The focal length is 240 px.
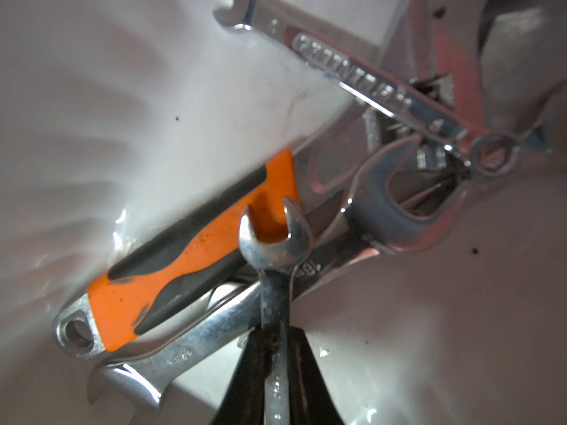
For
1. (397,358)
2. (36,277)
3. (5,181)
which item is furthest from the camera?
(397,358)

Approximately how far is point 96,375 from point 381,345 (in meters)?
0.126

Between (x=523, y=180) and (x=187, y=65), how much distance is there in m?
0.118

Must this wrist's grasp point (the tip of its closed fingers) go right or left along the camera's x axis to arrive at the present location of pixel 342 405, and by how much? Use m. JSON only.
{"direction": "right", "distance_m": 0.030}

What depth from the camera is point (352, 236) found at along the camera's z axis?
0.263ft

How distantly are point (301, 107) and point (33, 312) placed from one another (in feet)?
0.403

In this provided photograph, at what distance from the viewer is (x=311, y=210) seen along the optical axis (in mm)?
83

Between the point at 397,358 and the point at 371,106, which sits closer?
the point at 371,106

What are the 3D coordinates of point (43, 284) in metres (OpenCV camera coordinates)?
(-0.089, 0.025, 0.085)

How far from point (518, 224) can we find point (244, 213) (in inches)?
3.76

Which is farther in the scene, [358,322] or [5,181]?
[358,322]

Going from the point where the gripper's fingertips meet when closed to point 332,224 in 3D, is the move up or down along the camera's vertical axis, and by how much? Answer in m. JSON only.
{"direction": "up", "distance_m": 0.046}

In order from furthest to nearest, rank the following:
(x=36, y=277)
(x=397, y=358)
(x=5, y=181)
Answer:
(x=397, y=358) > (x=36, y=277) > (x=5, y=181)

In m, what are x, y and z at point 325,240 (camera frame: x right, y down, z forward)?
(0.014, 0.009, 0.082)

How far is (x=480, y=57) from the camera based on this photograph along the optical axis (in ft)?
0.241

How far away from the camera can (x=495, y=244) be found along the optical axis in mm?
89

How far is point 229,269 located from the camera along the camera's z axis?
3.41 inches

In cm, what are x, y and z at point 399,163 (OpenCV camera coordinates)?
(3.6, -1.4, 7.5)

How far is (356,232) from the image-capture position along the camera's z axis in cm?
7.9

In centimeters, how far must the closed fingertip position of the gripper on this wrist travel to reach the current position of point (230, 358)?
2.7

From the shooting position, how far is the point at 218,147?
8.6cm

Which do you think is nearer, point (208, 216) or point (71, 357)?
point (208, 216)

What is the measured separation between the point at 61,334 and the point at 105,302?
29 mm

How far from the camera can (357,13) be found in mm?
77

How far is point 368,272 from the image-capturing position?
0.095 meters

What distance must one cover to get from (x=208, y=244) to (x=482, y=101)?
0.100m

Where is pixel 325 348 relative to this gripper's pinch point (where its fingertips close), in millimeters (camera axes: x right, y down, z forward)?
(21, 5, 8)
